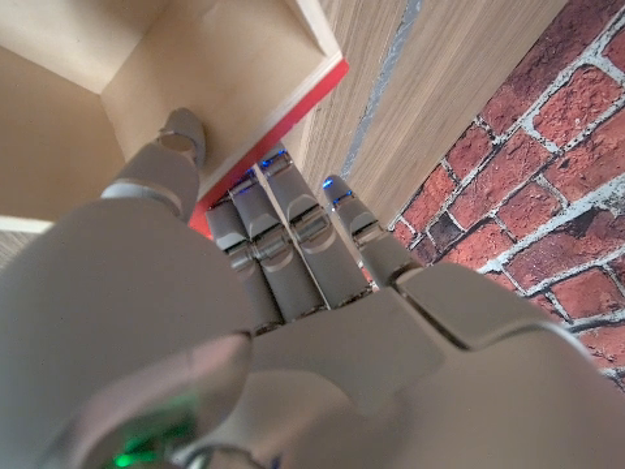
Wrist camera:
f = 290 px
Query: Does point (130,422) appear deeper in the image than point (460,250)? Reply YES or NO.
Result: NO.
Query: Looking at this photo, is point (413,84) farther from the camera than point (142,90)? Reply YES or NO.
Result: YES.
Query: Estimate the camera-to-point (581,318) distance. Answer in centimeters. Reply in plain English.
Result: The depth of point (581,318) is 45.3 cm.
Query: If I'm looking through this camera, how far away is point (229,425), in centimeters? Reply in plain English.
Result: The distance between the lens and point (229,425) is 5.1 cm.
